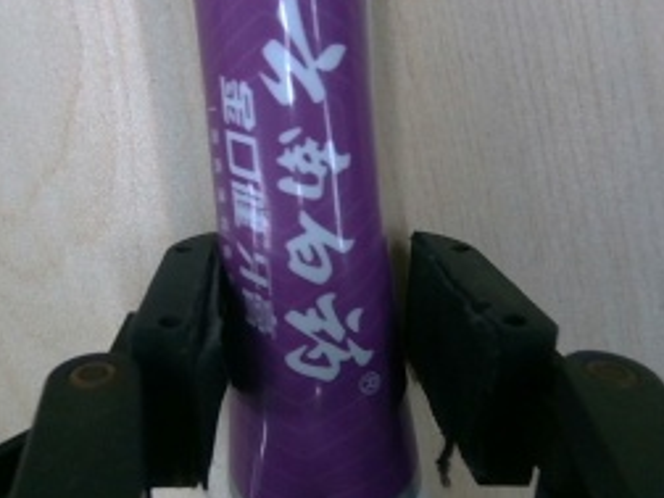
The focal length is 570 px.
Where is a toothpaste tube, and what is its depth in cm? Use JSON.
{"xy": [322, 459], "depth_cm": 8.0}
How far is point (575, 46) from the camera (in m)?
0.106
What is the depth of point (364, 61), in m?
0.080
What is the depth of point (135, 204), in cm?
11.1
